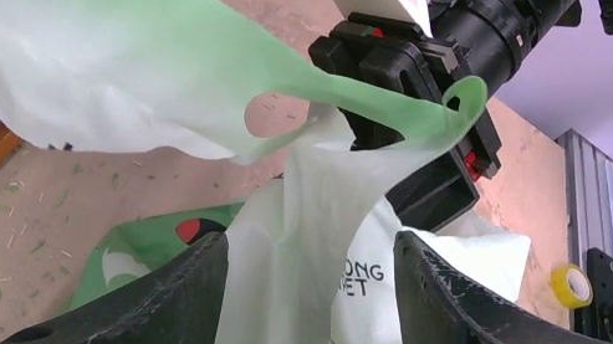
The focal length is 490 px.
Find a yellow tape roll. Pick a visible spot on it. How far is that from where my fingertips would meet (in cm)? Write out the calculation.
Where the fingertips would meet: at (310, 242), depth: about 14.8 cm
Yellow tape roll: at (572, 287), depth: about 54.7 cm
Forward = object depth - fingertip depth = 54.7 - 14.8 = 39.9 cm
Right of the fingertips: about 27.6 cm
Down from the fingertips: about 12.0 cm
Total distance = sqrt(forward^2 + right^2 + down^2) = sqrt(39.9^2 + 27.6^2 + 12.0^2) = 50.0 cm
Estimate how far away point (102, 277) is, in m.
0.309
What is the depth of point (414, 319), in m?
0.114
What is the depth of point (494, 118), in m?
0.639
